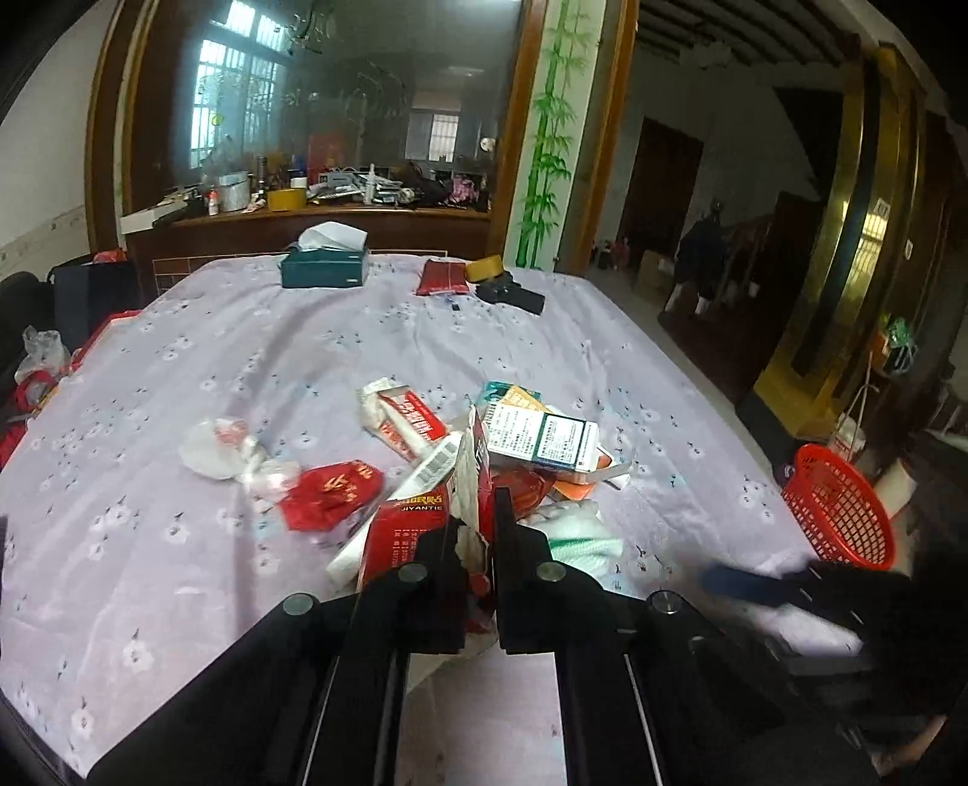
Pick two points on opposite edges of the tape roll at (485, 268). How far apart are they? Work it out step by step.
Physical span ~ 7.0 cm
Edges: (465, 275), (502, 264)
Apparent span = sqrt((502 - 465)**2 + (275 - 264)**2) = 39 px
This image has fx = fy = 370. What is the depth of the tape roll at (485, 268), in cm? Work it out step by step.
Distance = focal length * physical span / apparent span = 370 * 7.0 / 39 = 66.4 cm
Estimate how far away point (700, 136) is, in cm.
329.8
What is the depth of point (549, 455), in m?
0.232
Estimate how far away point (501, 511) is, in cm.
10.8
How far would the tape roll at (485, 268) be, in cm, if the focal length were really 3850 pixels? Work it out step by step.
Distance = focal length * physical span / apparent span = 3850 * 7.0 / 39 = 691.0 cm
